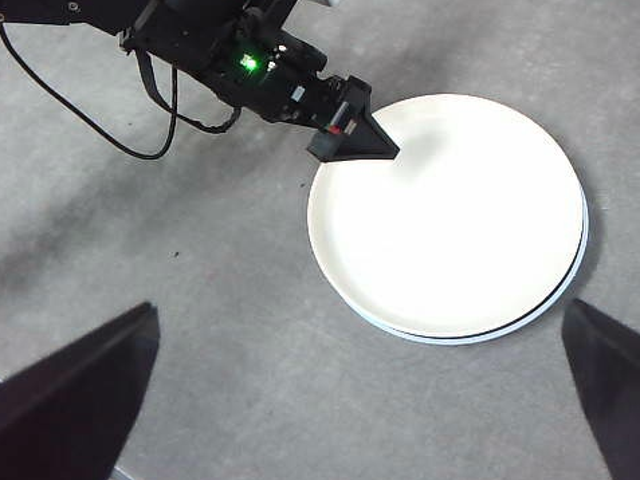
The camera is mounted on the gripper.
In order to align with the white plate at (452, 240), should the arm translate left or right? right
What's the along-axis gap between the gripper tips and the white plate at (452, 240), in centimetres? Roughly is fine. 31
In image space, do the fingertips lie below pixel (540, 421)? no
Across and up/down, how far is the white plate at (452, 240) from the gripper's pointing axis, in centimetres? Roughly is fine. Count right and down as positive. 7, 14
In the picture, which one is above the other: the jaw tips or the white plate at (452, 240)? the white plate at (452, 240)
